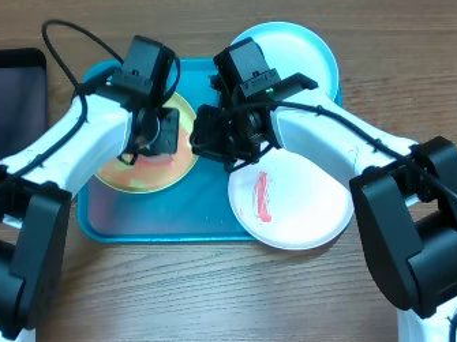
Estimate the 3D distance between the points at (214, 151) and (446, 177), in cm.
37.8
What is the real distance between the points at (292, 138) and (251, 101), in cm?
7.7
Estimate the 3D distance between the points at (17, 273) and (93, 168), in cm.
15.3
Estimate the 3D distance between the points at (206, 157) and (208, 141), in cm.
2.8
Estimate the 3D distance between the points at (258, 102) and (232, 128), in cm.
12.7
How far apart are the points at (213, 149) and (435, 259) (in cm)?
38.6
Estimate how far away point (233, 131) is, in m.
0.81
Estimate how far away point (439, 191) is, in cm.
55.2
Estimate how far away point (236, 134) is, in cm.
81.2
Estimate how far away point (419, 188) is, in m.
0.55
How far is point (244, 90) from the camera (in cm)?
75.4
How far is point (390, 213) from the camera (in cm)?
50.6
